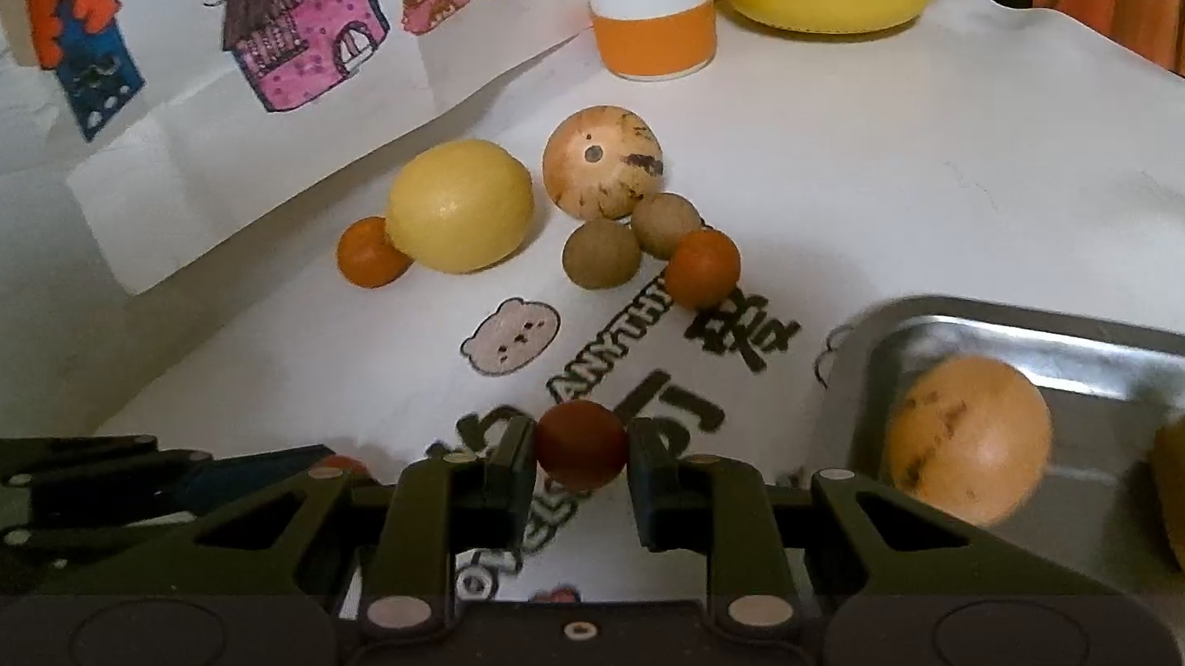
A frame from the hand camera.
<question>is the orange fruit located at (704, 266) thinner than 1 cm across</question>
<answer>no</answer>
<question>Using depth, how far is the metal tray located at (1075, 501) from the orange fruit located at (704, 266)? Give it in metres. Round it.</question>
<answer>I'd say 0.15 m.</answer>
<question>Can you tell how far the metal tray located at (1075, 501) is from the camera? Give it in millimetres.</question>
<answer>Looks like 131 mm.</answer>
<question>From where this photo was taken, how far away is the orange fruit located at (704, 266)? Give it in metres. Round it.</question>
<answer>The camera is 0.21 m from the orange fruit located at (704, 266).</answer>
